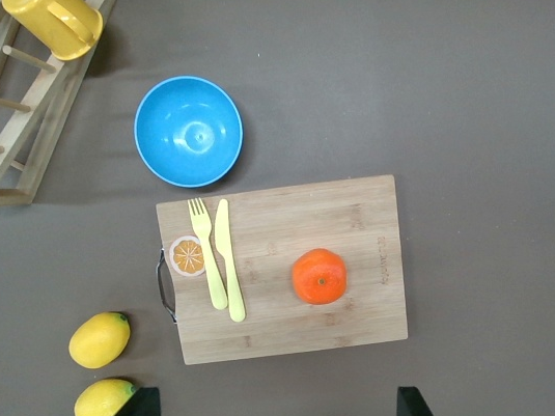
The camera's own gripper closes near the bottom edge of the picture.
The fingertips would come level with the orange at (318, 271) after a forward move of 34 cm.
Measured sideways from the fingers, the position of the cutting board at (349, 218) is 7 cm right.
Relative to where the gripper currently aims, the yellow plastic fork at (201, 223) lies 13 cm left and 6 cm up.
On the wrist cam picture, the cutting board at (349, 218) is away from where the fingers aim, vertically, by 6 cm up.
